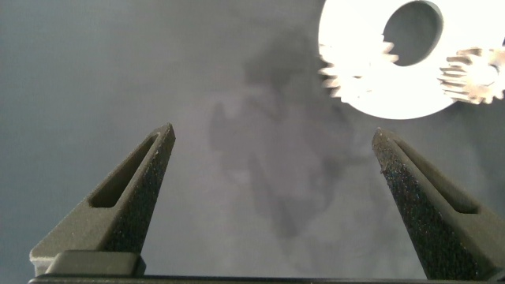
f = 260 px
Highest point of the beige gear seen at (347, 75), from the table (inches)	1
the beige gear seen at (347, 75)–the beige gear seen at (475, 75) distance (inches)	4
